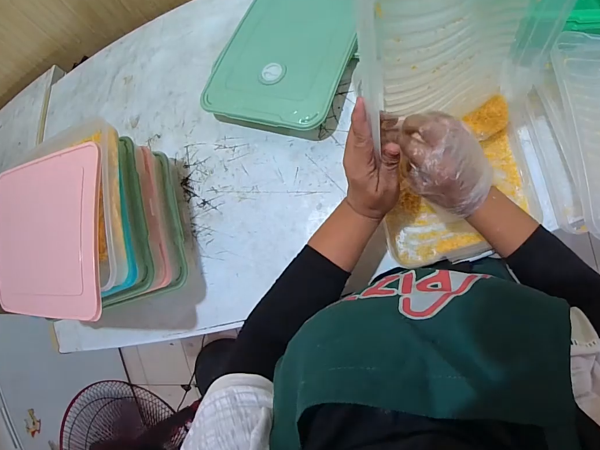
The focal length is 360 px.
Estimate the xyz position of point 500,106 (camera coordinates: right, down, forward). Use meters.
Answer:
(0.271, -0.163, 0.411)

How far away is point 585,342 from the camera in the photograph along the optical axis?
0.190m

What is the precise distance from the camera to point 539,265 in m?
0.330

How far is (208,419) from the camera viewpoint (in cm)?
25.0

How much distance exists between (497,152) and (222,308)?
18.98 inches

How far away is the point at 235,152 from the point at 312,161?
0.130m

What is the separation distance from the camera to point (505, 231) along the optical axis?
0.343 m

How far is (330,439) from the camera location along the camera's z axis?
0.551 feet

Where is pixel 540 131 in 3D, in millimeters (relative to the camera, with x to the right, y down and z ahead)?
(361, -140, 435)

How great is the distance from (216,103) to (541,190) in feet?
1.714

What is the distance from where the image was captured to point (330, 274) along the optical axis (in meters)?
0.423

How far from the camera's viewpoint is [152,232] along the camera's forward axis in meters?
0.469

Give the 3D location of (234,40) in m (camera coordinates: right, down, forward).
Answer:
(-0.132, -0.307, 0.552)

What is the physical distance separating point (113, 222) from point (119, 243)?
2.5 centimetres

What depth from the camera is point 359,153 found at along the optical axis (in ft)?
1.097

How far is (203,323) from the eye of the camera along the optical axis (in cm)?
54.4
